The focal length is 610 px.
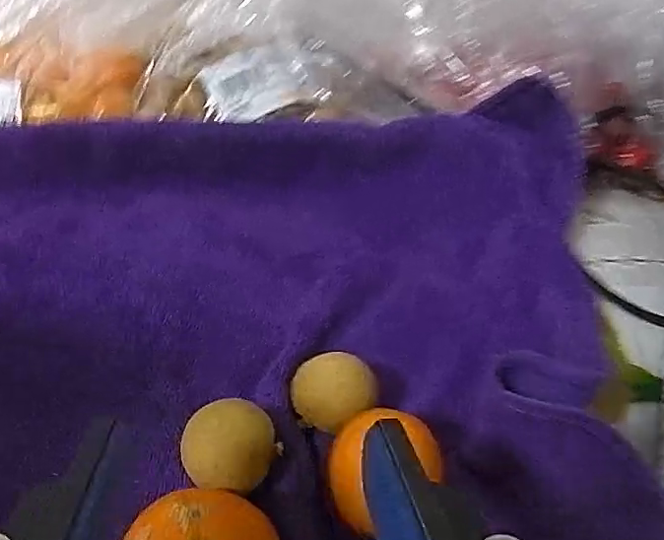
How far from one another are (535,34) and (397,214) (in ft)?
0.343

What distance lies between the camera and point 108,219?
0.258 m

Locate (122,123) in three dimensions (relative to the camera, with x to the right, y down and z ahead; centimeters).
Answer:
(-9.3, -6.7, 25.7)

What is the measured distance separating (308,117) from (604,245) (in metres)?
0.146

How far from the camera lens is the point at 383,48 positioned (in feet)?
0.909

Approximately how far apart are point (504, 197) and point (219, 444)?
0.466 feet

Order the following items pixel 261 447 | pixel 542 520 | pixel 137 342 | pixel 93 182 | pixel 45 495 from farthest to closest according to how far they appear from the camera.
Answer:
pixel 93 182, pixel 137 342, pixel 261 447, pixel 542 520, pixel 45 495

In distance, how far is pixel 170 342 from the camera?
0.210 metres

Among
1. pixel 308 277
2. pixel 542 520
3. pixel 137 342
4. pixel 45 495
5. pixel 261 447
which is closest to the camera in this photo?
pixel 45 495

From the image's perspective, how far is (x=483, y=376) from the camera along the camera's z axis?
0.571ft

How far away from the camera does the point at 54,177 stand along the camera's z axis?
0.866 ft

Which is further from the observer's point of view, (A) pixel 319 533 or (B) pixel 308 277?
(B) pixel 308 277

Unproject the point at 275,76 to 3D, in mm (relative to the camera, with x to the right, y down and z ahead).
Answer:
(-26, -94, 282)

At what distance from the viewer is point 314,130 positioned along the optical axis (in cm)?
25.3

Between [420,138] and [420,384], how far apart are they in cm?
10.6

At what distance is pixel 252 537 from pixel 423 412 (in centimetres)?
7.3

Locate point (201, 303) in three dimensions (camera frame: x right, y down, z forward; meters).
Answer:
(-0.049, 0.013, 0.223)

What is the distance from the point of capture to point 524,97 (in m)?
0.247

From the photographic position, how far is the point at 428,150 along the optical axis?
24.7cm

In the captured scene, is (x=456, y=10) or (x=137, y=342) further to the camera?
(x=456, y=10)

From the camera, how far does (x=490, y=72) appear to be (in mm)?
265

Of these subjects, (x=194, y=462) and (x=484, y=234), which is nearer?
(x=194, y=462)

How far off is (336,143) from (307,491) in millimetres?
145
